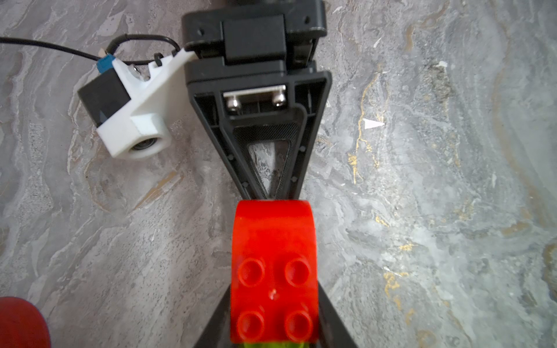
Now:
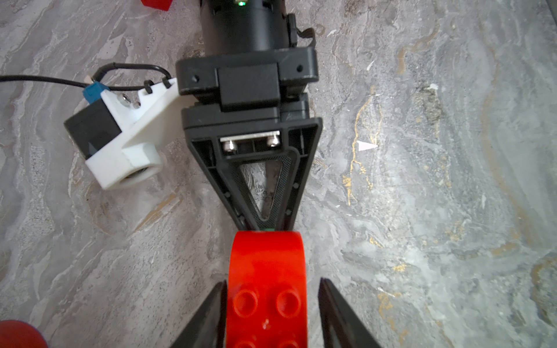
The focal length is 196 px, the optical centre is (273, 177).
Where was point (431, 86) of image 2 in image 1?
[440, 64]
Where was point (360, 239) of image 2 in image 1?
[365, 218]
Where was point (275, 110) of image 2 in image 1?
[281, 63]
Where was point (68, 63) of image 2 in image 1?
[68, 40]
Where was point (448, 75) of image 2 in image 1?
[458, 52]
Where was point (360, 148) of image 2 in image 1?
[366, 126]
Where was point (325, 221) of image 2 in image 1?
[329, 199]
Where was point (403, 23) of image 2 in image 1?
[411, 0]
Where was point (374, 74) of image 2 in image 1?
[381, 51]
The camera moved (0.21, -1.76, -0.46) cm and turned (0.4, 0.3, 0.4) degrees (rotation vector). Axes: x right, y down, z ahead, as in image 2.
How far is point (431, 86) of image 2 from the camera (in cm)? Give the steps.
Match in image 1: (440, 64)
Lens distortion: small, but non-square pixels can throw off triangulation
Depth: about 19.6 cm
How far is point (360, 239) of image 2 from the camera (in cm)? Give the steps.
Match in image 1: (365, 218)
Lens distortion: small
Corrected for the turn = (365, 218) rotated by (-0.4, -0.3, -0.4) degrees = (364, 219)
Disparity in y = 219 - 239 = -20 px
Pixels from centre = 219 - 177 = 42 px
Depth = (focal length * move down - pixels from centre * move ahead) / disparity = (196 * (-1.76) - 42 * (-0.46)) / (-20) = (-344.96 - (-19.32)) / (-20) = -325.64 / (-20) = 16.3 cm
